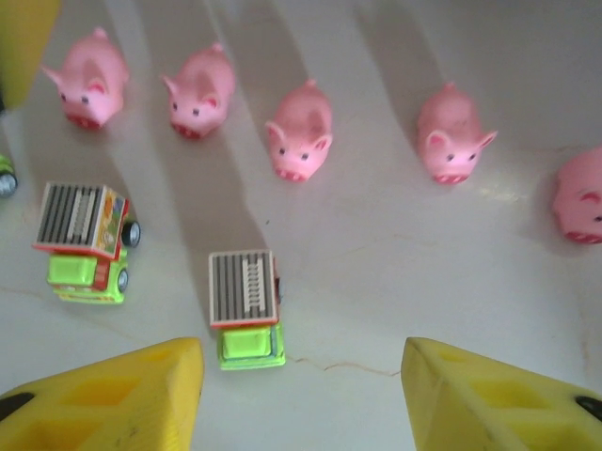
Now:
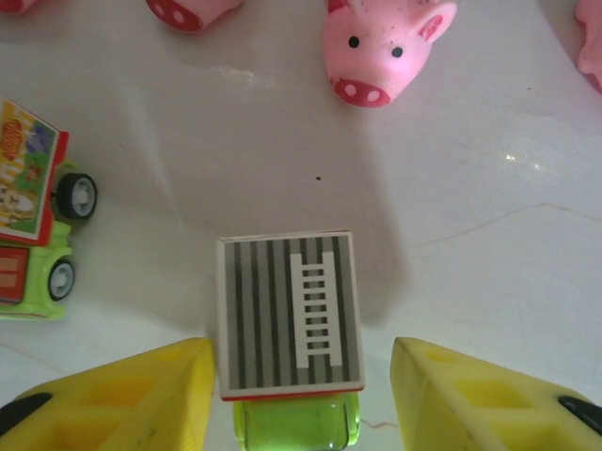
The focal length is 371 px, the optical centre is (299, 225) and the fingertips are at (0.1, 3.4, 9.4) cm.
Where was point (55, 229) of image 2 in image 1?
[121, 252]
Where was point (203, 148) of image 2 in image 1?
[202, 205]
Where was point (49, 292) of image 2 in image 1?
[117, 287]
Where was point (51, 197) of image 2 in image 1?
[120, 235]
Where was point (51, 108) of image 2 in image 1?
[117, 184]
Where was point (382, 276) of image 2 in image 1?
[303, 277]
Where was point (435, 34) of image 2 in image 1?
[325, 146]
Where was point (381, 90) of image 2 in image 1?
[299, 175]
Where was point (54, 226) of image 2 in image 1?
[120, 251]
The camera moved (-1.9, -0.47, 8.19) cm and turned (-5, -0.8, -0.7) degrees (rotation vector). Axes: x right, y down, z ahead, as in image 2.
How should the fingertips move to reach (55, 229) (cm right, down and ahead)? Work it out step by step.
In image 1: (121, 252)
Lens distortion: small
Corrected for the turn = (121, 252) rotated by (5, 0.8, 0.7) degrees = (128, 217)
Shift in x = 128 - 55 = 73 px
Pixels from centre = 128 - 299 = -171 px
Depth = (focal length × move right - pixels from centre × move ahead) / shift = (371 × (-1.9) - (-171) × 8.19) / 73 = (-704.9 - (-1400.49)) / 73 = 695.59 / 73 = 9.5 cm
Right of the camera = (x - centre x) × depth / focal length = (55 - 299) × 9.5 / 371 = -6.2 cm
Down from the camera = (y - centre y) × depth / focal length = (229 - 225) × 9.5 / 371 = 0.1 cm
Offset = (right, down, depth) - fingertips = (-6.2, 0.1, 9.5) - (0.1, 3.4, 9.4) = (-6.3, -3.3, 0.1) cm
Between the fingers? no
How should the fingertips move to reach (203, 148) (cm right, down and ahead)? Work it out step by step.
In image 1: (202, 205)
Lens distortion: small
Corrected for the turn = (202, 205) rotated by (5, 0.8, 0.7) degrees = (207, 171)
Shift in y = 171 - 148 = 23 px
Pixels from centre = 171 - 225 = -54 px
Depth = (focal length × move down - pixels from centre × move ahead) / shift = (371 × (-0.47) - (-54) × 8.19) / 23 = (-174.37 - (-442.26)) / 23 = 267.89 / 23 = 11.6 cm
Right of the camera = (x - centre x) × depth / focal length = (203 - 299) × 11.6 / 371 = -3.0 cm
Down from the camera = (y - centre y) × depth / focal length = (148 - 225) × 11.6 / 371 = -2.4 cm
Offset = (right, down, depth) - fingertips = (-3.0, -2.4, 11.6) - (0.1, 3.4, 9.4) = (-3.1, -5.8, 2.2) cm
Between the fingers? no
